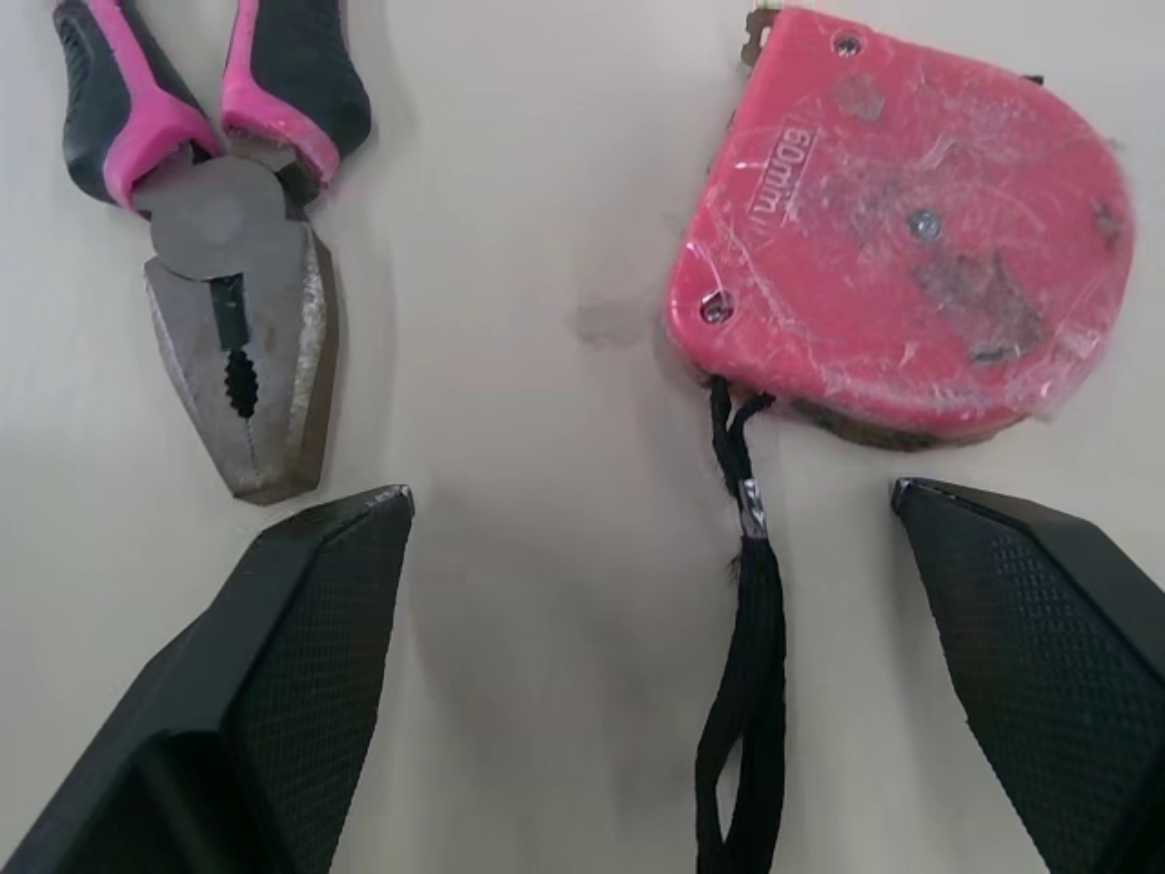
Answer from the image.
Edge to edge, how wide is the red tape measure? around 5.9 centimeters
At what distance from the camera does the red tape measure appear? around 9.7 centimeters
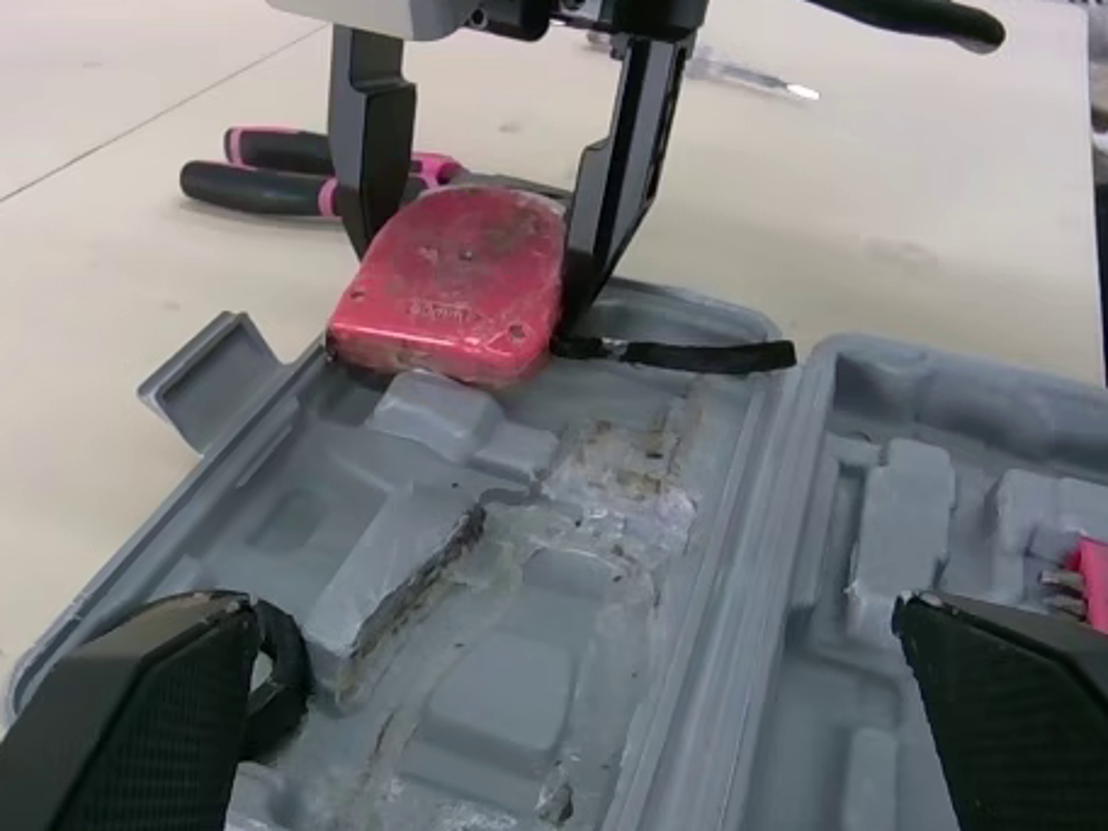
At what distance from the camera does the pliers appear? around 36.2 centimeters
